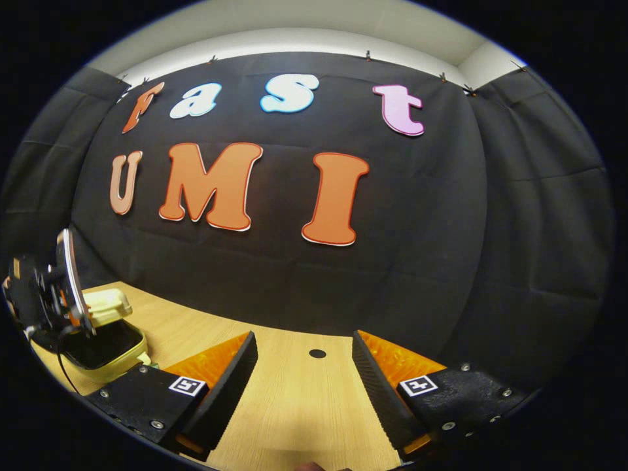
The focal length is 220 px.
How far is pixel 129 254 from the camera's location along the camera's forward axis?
625mm

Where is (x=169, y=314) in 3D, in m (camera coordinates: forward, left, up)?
(0.567, 0.512, -0.315)

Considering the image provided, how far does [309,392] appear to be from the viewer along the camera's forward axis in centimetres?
35.1

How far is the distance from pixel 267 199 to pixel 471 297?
0.769m

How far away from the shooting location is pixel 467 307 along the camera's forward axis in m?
0.545

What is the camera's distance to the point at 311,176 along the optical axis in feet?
1.925

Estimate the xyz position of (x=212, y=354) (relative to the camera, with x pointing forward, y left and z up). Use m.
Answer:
(0.096, 0.060, -0.081)

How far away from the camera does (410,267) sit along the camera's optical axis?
60.6cm

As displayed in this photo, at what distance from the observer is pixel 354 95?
0.551 meters

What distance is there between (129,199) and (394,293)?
1.069m

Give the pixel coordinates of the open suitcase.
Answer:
(104, 340)

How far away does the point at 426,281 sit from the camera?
0.604 metres

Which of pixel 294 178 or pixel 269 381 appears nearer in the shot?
pixel 269 381

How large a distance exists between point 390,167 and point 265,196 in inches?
15.19

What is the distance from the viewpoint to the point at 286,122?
0.569 meters

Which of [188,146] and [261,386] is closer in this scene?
[261,386]

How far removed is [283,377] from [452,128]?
3.398 feet
